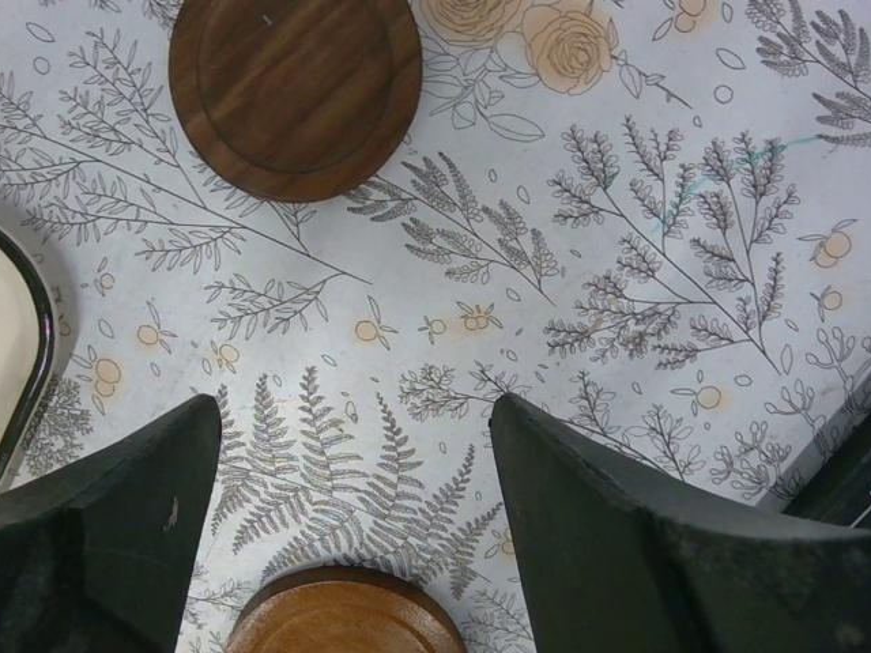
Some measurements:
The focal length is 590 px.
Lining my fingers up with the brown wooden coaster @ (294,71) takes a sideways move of 0.9 inches to the left.
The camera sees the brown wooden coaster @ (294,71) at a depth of 8.1 inches.
